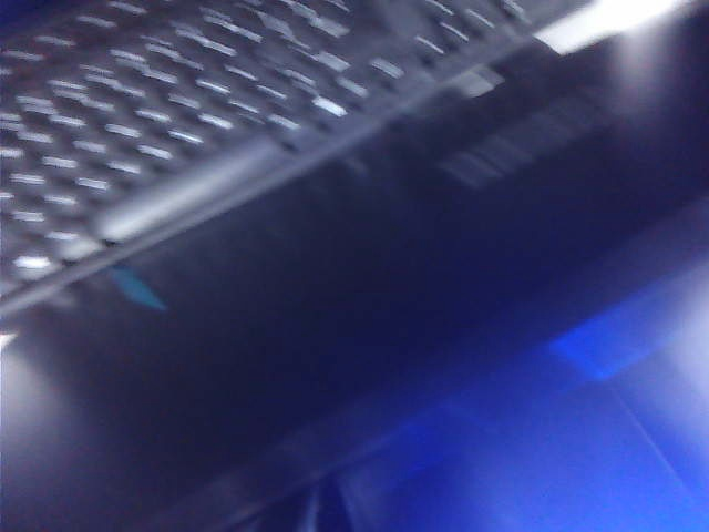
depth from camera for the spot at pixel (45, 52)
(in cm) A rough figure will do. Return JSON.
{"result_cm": 28}
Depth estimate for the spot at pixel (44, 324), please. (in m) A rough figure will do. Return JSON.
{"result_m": 0.27}
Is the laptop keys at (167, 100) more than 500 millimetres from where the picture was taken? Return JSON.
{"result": false}
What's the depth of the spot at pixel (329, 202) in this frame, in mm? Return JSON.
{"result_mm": 278}
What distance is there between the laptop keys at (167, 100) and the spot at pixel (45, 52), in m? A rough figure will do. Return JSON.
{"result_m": 0.07}
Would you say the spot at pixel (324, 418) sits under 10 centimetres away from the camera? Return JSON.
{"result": false}
